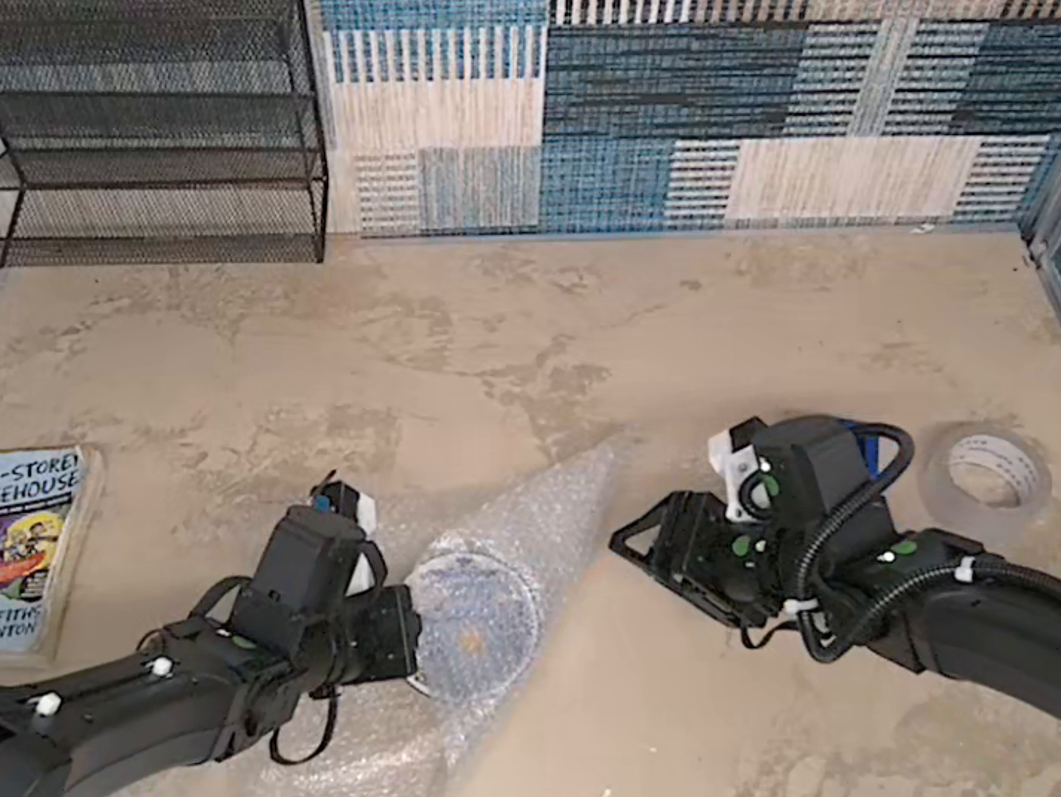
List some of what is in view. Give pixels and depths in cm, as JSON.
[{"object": "colourful treehouse book", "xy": [5, 524], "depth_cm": 99.2}, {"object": "black wire shelf rack", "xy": [92, 94], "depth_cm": 112.1}]
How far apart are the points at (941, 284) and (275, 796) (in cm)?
83.5
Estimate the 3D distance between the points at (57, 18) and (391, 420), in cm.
48.4
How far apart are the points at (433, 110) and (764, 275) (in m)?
0.395
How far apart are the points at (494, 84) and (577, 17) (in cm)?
10.9
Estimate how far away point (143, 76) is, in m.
1.109
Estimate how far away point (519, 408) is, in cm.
109.8
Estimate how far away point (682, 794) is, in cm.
86.5
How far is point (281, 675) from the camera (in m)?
0.692
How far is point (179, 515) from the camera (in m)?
1.025
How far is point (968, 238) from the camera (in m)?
1.250
